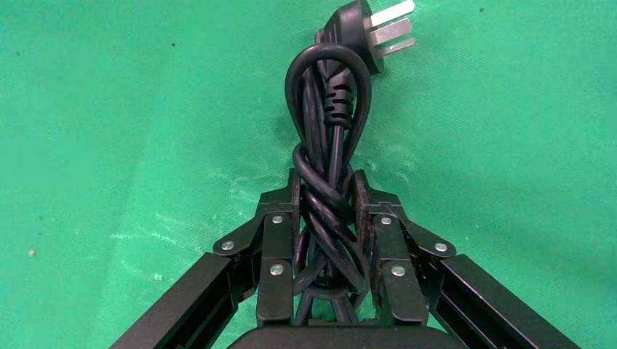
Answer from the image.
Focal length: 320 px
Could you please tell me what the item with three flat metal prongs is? It is a black electrical plug.
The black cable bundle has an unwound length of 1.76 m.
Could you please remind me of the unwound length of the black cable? The unwound length of the black cable is 1.76 m.
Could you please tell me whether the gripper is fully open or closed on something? Closed on something
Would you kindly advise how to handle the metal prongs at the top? Gently, without bending them
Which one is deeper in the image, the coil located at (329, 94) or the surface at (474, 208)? The surface at (474, 208)
